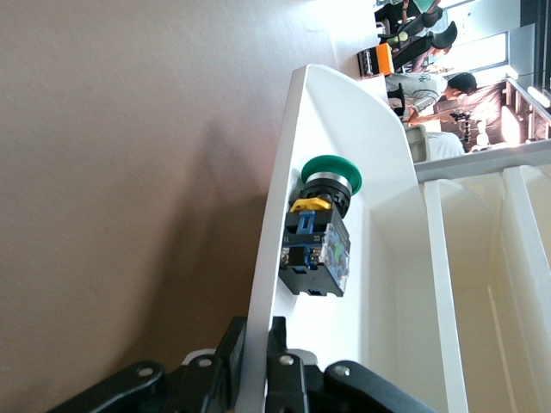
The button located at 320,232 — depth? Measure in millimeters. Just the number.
174
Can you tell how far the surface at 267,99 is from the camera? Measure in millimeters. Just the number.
363
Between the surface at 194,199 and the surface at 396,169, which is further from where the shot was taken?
surface at 396,169
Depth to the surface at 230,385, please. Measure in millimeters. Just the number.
123
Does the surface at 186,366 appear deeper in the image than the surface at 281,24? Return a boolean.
false
